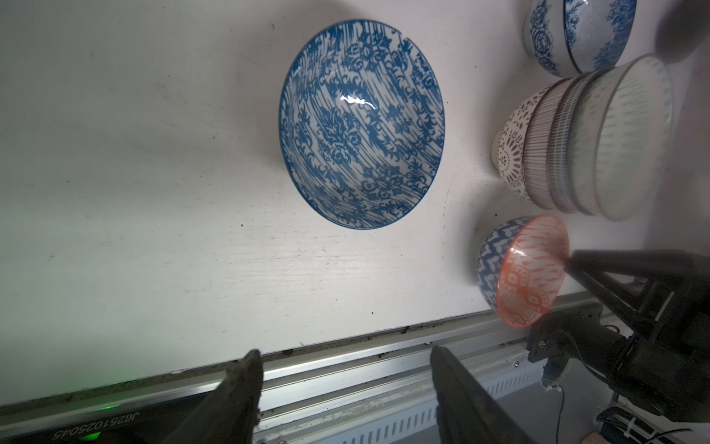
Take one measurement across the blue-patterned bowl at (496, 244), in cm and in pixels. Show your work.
True span ~ 8.1 cm
Opposite edges: (483, 296), (511, 220)
Apparent span = sqrt((511 - 483)**2 + (296 - 220)**2) = 81 px
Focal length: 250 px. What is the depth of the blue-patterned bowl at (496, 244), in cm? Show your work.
Distance from the camera = focal length * true span / apparent span = 250 * 8.1 / 81 = 25.0 cm
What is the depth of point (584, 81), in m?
0.192
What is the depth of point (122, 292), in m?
0.168
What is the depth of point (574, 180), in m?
0.192
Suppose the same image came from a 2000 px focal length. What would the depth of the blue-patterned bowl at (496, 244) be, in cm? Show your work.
Distance from the camera = focal length * true span / apparent span = 2000 * 8.1 / 81 = 200.0 cm
